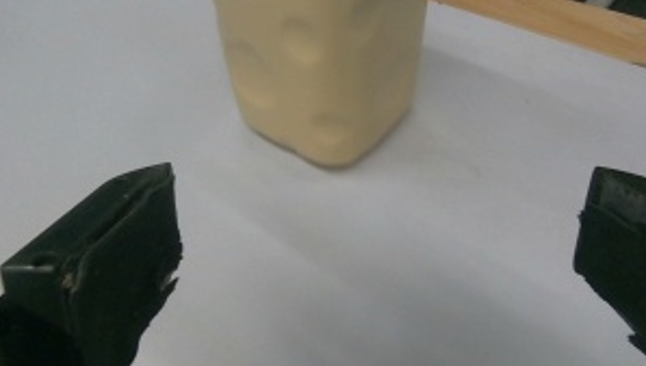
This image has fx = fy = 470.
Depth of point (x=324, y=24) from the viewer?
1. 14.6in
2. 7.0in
2. 7.0in

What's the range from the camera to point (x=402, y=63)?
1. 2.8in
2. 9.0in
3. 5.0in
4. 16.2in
2. 9.0in

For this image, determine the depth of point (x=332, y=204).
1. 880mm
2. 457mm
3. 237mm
3. 237mm

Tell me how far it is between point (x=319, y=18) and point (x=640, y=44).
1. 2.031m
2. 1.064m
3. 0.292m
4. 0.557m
3. 0.292m

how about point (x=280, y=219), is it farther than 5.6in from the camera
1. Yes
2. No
1. Yes

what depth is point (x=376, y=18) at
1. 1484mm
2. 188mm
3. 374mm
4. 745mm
2. 188mm

